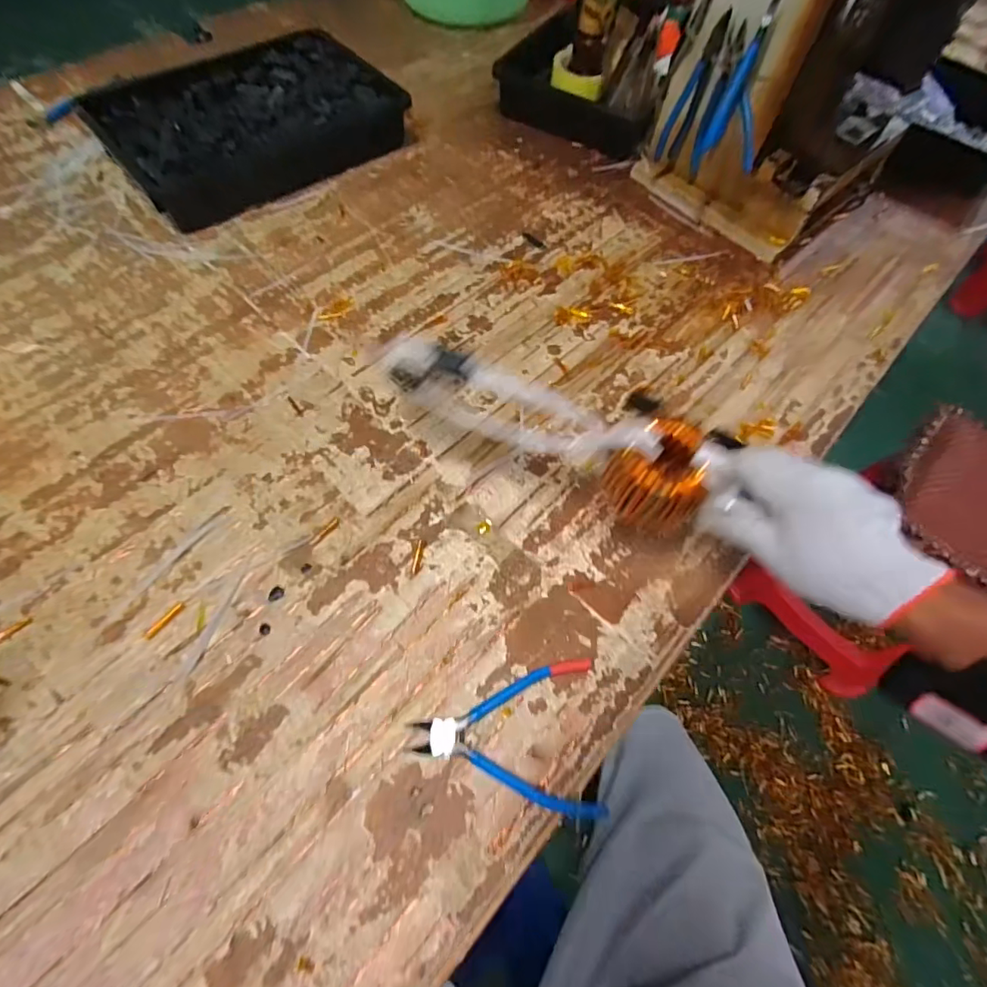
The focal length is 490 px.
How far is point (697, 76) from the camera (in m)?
0.630
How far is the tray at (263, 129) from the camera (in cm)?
68.4
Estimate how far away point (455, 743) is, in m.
0.370
